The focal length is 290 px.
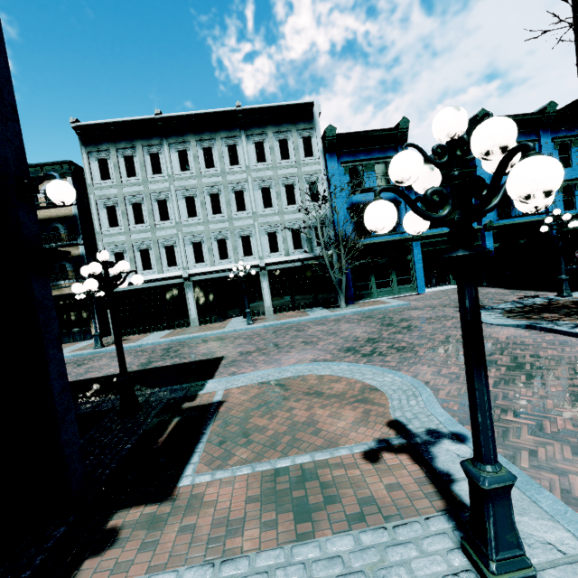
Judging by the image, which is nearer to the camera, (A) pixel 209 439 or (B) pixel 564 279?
(A) pixel 209 439

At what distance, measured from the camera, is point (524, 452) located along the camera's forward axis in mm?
3816

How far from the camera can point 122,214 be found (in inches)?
728

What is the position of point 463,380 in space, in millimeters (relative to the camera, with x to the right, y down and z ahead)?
(3716, 1949, 6145)

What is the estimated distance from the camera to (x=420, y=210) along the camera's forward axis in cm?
219

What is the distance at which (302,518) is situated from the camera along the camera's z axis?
10.3ft

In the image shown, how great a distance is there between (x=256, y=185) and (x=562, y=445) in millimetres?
18768

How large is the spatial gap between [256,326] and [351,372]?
356 inches

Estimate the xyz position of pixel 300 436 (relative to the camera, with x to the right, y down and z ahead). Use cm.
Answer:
(18, 240, 470)

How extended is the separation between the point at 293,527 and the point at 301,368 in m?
5.25

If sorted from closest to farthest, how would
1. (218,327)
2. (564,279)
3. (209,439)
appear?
(209,439) < (564,279) < (218,327)

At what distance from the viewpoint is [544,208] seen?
7.30 ft

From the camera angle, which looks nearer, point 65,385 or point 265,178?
point 65,385

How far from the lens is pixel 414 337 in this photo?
989 centimetres

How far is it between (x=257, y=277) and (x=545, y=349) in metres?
15.1

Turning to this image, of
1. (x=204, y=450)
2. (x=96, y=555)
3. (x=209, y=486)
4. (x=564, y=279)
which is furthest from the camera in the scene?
(x=564, y=279)

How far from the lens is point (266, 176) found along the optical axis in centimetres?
1911

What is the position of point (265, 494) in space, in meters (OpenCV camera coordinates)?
(-0.29, 2.55, 3.58)

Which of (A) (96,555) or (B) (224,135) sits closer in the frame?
(A) (96,555)

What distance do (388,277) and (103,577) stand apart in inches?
764

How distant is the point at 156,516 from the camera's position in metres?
3.48

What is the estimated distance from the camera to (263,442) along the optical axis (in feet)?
15.3

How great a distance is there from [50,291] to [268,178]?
17.0 m
